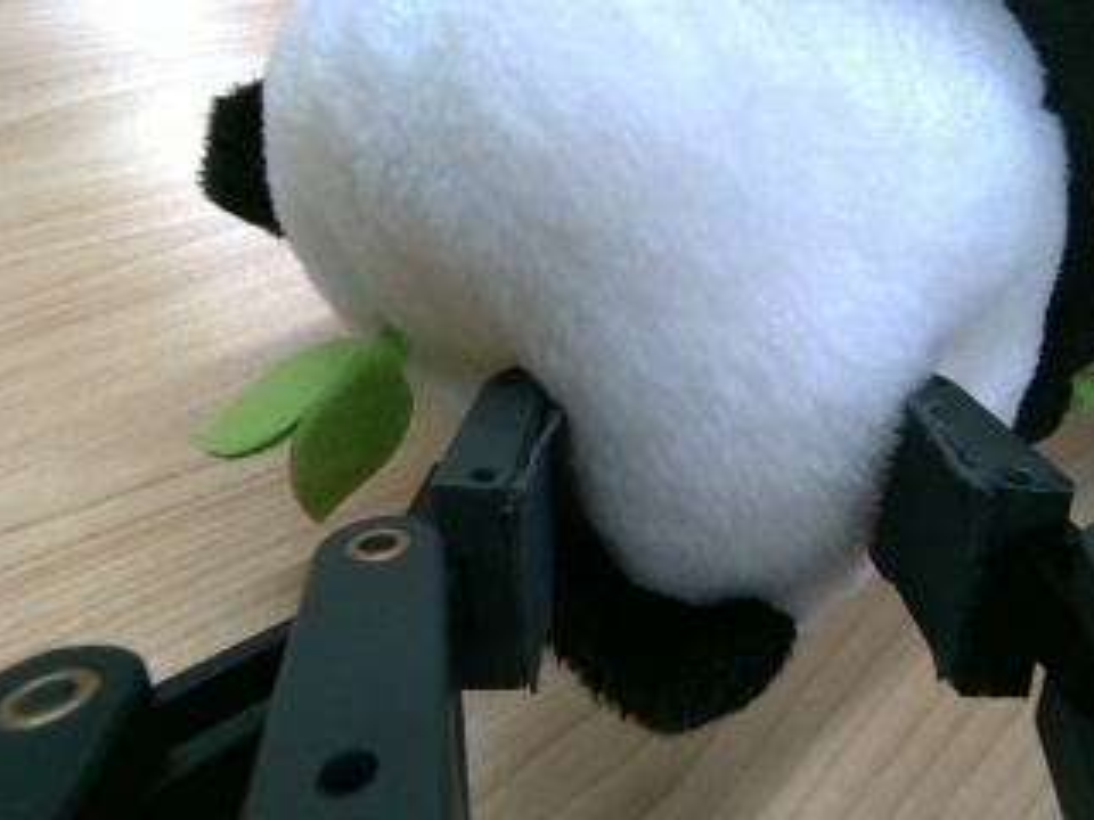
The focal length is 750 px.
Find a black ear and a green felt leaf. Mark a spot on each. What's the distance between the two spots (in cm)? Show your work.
Black ear: pixel (678, 661), depth ~ 10.1 cm
Green felt leaf: pixel (350, 432), depth ~ 10.8 cm
Offset in the image plane ~ 5.7 cm
Depth offset = 10.8 - 10.1 = 0.7 cm
Total distance = sqrt(offset in the image plane**2 + depth offset**2) = sqrt(5.7**2 + 0.7**2) = 5.7 cm
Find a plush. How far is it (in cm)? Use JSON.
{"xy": [733, 210], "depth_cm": 9.0}
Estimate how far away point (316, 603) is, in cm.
6.2
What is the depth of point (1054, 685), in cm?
7.0
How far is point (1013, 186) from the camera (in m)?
0.10
